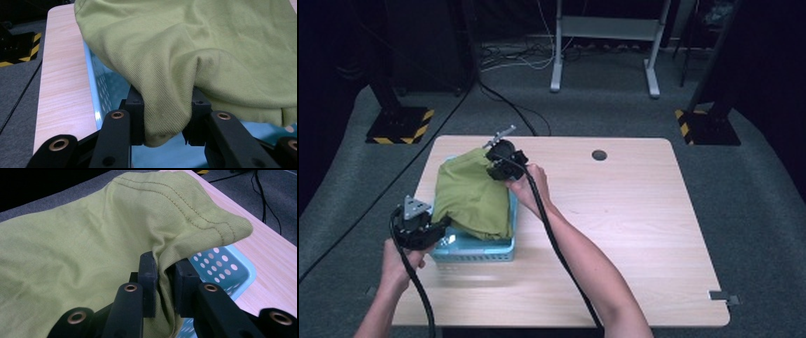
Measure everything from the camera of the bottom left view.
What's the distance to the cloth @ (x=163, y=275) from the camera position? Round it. I'd say 9 centimeters.
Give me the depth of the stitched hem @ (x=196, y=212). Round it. Looks like 10 centimeters.
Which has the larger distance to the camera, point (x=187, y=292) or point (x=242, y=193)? That's point (x=242, y=193).
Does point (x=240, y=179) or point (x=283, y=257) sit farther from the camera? Point (x=240, y=179) is farther.
